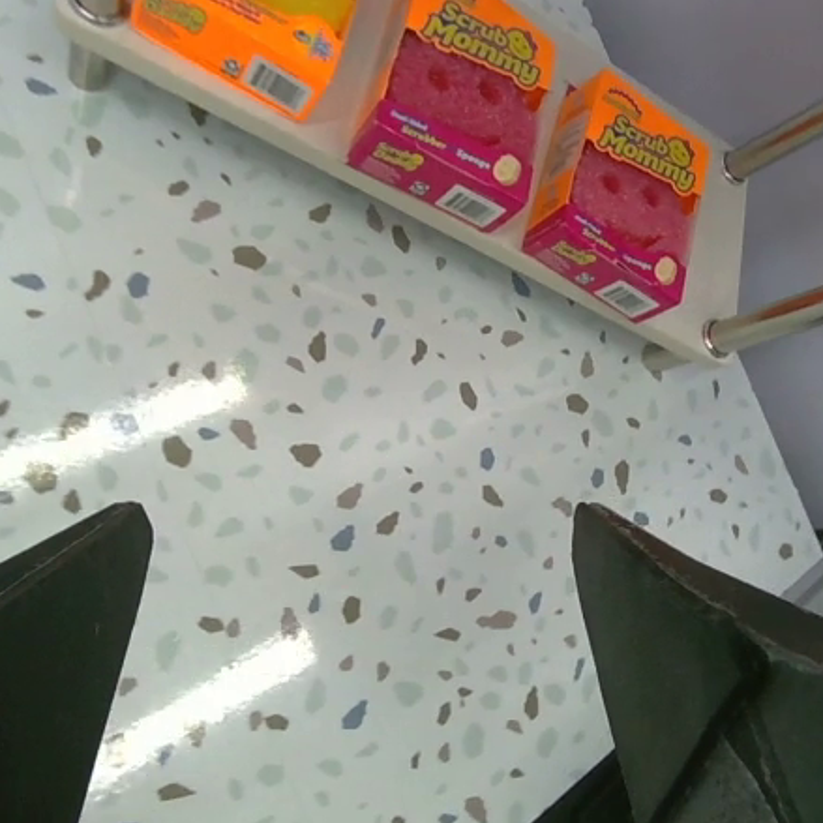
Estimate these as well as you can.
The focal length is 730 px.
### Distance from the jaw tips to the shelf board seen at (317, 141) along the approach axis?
0.307m.

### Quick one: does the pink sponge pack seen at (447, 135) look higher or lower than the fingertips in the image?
In the image, the pink sponge pack seen at (447, 135) appears higher than the fingertips.

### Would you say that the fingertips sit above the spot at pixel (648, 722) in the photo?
Yes.

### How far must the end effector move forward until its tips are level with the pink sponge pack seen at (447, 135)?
0.303m in the pointing direction.

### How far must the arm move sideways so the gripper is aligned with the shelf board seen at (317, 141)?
Just about 0.036m left.

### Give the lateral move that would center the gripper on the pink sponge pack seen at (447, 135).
Probably 0.038m right.

